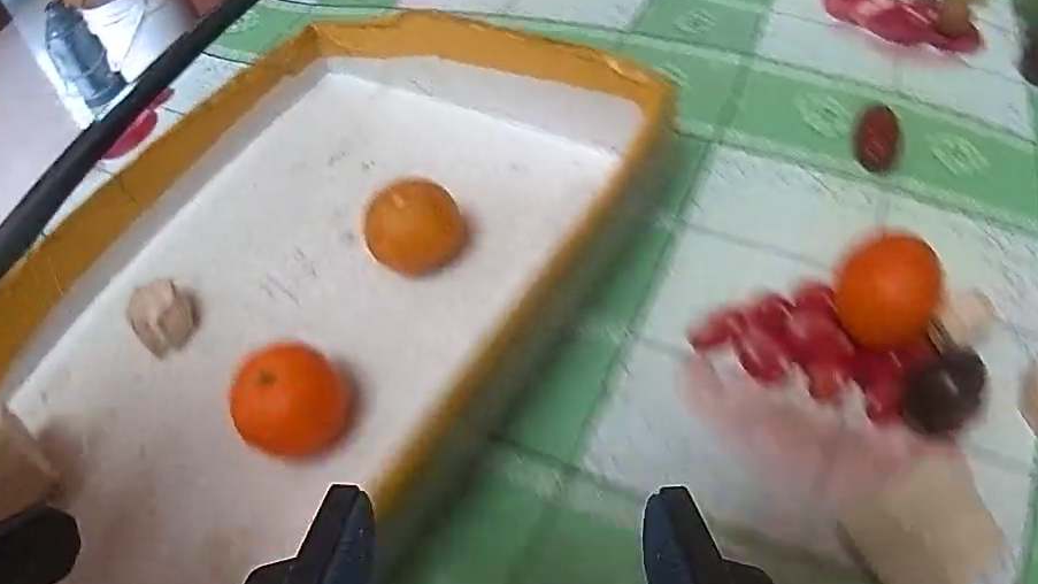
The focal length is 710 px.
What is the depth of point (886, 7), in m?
0.294
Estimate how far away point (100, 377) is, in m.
0.241
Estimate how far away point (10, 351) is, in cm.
23.6
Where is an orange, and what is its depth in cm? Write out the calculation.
Location: (291, 401)
Edges: (270, 453), (312, 348)
Size in pixels = √((312 − 270)² + (453 − 348)²) = 113 px
Real size ≈ 3.2 cm
Distance = focal length × real size / size in pixels = 710 × 3.2 / 113 = 20.1 cm
